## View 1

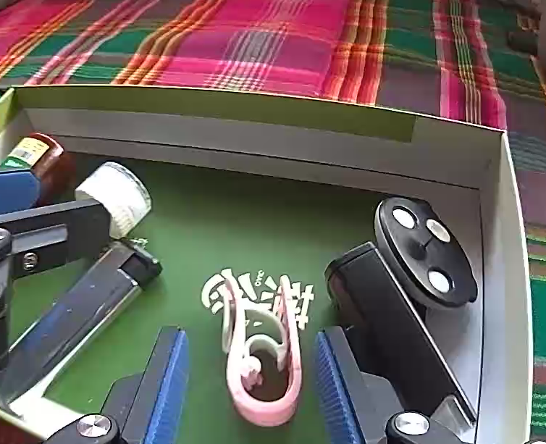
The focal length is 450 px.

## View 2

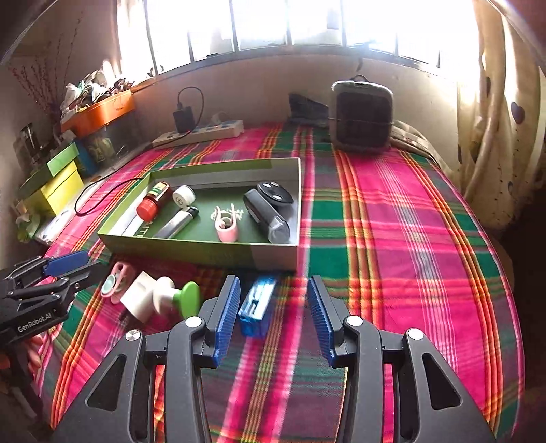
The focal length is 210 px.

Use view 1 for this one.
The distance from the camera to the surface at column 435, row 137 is one hundred sixty-nine millimetres.
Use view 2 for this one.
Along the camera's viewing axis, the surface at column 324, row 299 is ninety-two millimetres out.
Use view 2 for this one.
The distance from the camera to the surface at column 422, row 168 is three hundred two millimetres.
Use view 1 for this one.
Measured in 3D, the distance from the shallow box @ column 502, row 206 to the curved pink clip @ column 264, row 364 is one hundred two millimetres.
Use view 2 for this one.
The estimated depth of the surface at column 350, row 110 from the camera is two hundred ninety-eight millimetres.
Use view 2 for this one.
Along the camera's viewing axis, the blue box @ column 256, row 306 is one hundred thirty millimetres out.
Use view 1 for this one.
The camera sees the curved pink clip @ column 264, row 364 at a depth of one hundred thirty-two millimetres.
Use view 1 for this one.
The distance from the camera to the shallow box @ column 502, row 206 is one hundred forty-nine millimetres.
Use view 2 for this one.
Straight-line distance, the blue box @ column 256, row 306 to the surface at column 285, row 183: one hundred eighty-four millimetres.
